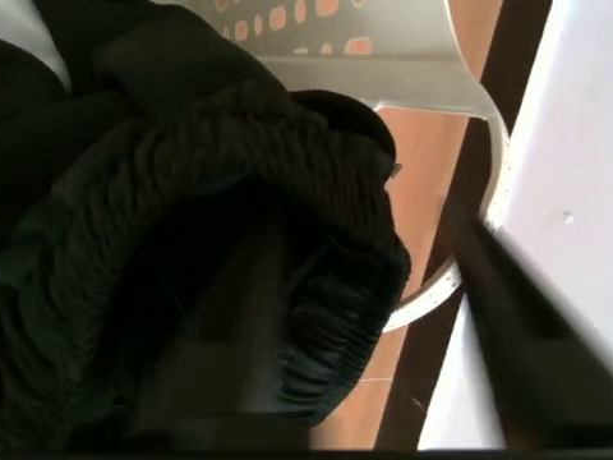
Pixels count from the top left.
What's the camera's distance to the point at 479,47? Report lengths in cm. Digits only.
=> 66.6
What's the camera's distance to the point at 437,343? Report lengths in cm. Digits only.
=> 67.8
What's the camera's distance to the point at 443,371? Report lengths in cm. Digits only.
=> 66.2
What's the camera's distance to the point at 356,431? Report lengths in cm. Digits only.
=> 74.2
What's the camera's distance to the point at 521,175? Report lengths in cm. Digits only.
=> 59.6
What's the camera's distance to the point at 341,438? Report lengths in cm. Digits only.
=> 72.8
